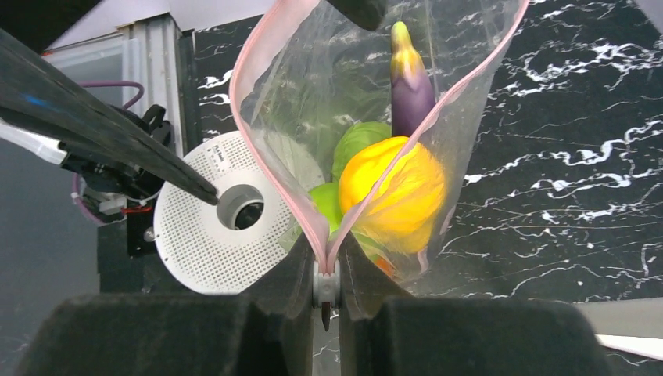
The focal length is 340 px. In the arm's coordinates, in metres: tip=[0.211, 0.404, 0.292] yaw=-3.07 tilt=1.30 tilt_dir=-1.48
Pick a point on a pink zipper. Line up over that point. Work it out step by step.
Pink zipper: pixel (304, 212)
Spot straight below the gripper: (327, 234)
Offset right in the picture ~ -0.006 m
Offset up in the picture ~ -0.001 m
Picture right, in the arm's axes = (cos(yaw), sin(yaw)) = (cos(-3.07), sin(-3.07)) = (-0.997, -0.072)
Picture up, in the arm's axes = (-sin(yaw), cos(yaw)) = (0.072, -0.997)
Move = offset right * picture right + offset up * picture up = -0.006 * (-0.997, -0.072) + (-0.001) * (0.072, -0.997) = (0.006, 0.001) m
New position = tip + move = (0.211, 0.404) + (0.006, 0.001) = (0.217, 0.405) m
Distance to move = sqrt(0.006**2 + 0.001**2) = 0.006 m
Lined up before moving (within 0.02 m)? 0.006 < 0.02, so yes
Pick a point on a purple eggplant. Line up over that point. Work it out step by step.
Purple eggplant: pixel (410, 90)
Spot straight below the gripper: (327, 234)
Offset right in the picture ~ 0.054 m
Offset up in the picture ~ 0.113 m
Picture right, in the arm's axes = (cos(yaw), sin(yaw)) = (cos(-3.07), sin(-3.07)) = (-0.997, -0.072)
Picture up, in the arm's axes = (-sin(yaw), cos(yaw)) = (0.072, -0.997)
Move = offset right * picture right + offset up * picture up = 0.054 * (-0.997, -0.072) + 0.113 * (0.072, -0.997) = (-0.046, -0.117) m
New position = tip + move = (0.211, 0.404) + (-0.046, -0.117) = (0.165, 0.287) m
Distance to move = sqrt((-0.046)**2 + (-0.117)**2) = 0.126 m
Lined up before moving (within 0.02 m)? 0.126 >= 0.02, so no
